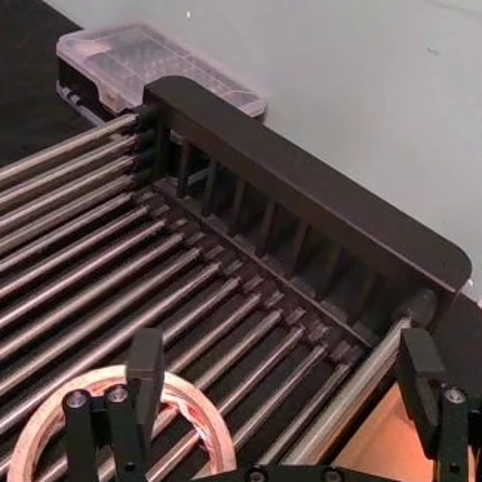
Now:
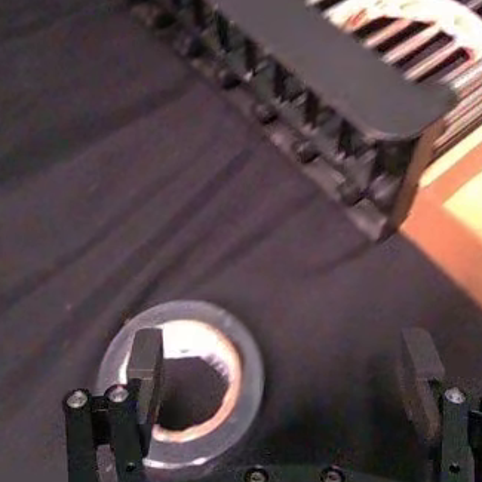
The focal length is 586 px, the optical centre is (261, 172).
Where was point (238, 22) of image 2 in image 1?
out of view
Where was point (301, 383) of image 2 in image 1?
out of view
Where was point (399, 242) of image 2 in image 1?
out of view
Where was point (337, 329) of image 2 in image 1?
out of view
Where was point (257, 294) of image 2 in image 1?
out of view
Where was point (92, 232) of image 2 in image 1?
out of view
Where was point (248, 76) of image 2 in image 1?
out of view
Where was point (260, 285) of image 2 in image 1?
out of view
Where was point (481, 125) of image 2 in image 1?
out of view
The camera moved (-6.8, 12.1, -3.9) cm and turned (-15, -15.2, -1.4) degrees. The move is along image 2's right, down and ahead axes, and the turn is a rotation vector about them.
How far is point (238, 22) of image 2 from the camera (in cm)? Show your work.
In image 1: out of view, so can't triangulate
Depth by eye ≈ 23.0 cm
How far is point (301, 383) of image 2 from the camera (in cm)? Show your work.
In image 1: out of view, so can't triangulate
Depth by eye ≈ 23.4 cm
